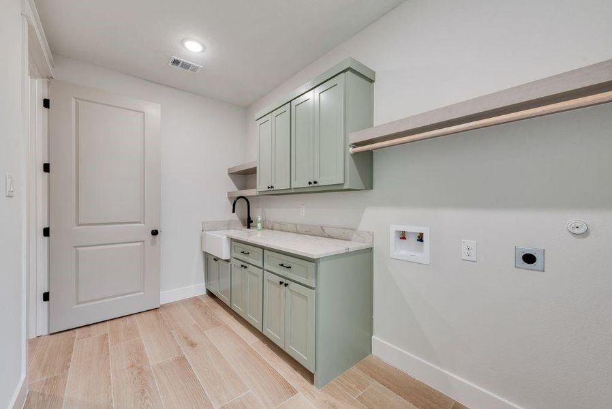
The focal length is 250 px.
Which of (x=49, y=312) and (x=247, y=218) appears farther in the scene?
(x=247, y=218)

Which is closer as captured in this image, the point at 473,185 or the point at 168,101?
the point at 473,185

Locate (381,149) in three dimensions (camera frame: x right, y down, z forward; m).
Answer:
(0.60, -0.44, 1.97)

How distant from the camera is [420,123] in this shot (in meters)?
1.48

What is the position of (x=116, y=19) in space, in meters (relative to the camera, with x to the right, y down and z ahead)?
(-1.55, -1.51, 2.02)

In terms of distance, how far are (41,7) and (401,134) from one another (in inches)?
112

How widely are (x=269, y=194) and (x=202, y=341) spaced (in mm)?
1550

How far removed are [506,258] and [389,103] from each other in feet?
4.26

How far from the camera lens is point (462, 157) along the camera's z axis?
1.54m

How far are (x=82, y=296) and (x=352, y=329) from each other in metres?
2.63

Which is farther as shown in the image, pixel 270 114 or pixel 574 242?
pixel 270 114

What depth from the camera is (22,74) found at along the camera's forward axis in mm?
1612

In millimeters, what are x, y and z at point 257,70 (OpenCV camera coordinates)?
(-549, -1510, 2793)

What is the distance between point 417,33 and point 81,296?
376 cm

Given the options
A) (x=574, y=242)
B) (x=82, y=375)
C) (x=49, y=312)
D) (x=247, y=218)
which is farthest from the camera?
(x=247, y=218)

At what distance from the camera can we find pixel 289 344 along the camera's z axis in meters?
1.86

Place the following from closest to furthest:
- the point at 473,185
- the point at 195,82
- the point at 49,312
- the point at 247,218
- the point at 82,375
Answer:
the point at 473,185, the point at 82,375, the point at 49,312, the point at 195,82, the point at 247,218

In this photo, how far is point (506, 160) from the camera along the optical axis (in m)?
1.37

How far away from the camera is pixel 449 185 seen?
1601mm

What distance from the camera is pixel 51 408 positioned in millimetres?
1479

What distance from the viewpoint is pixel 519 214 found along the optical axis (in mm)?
1332

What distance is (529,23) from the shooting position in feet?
4.31

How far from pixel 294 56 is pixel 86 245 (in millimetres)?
2828
